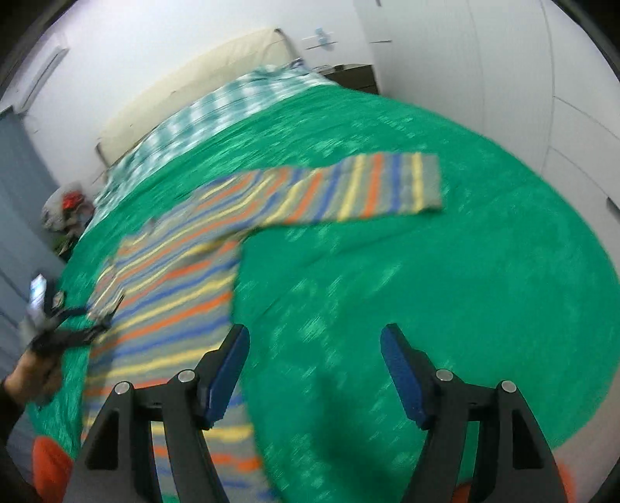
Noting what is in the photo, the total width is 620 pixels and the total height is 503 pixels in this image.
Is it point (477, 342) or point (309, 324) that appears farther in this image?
point (309, 324)

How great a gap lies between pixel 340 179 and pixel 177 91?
65.25 inches

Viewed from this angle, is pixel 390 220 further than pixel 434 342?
Yes

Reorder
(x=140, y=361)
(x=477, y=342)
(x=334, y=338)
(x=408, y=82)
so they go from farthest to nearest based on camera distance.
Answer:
(x=408, y=82), (x=140, y=361), (x=334, y=338), (x=477, y=342)

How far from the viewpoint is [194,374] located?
7.1 cm

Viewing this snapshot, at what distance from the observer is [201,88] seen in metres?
1.15

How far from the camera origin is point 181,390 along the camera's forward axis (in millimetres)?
63

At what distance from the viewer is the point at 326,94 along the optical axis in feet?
2.20

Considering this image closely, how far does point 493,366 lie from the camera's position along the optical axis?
12.1cm

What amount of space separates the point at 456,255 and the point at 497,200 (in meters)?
0.10

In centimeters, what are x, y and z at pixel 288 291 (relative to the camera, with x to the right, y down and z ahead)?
(-2.3, 2.5, 22.6)

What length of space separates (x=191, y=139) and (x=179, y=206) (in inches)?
35.09

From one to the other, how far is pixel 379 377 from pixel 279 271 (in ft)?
0.47

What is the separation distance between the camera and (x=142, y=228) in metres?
0.47

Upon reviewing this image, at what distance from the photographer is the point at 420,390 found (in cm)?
6.7

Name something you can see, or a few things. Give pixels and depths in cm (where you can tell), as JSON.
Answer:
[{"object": "checked sheet", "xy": [217, 112], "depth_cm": 110.4}, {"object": "sweater", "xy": [167, 302], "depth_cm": 27.6}, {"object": "orange blanket", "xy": [50, 468]}]

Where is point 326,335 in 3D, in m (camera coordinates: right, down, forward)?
(0.012, 0.057, 0.187)

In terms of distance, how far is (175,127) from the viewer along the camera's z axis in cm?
113.1
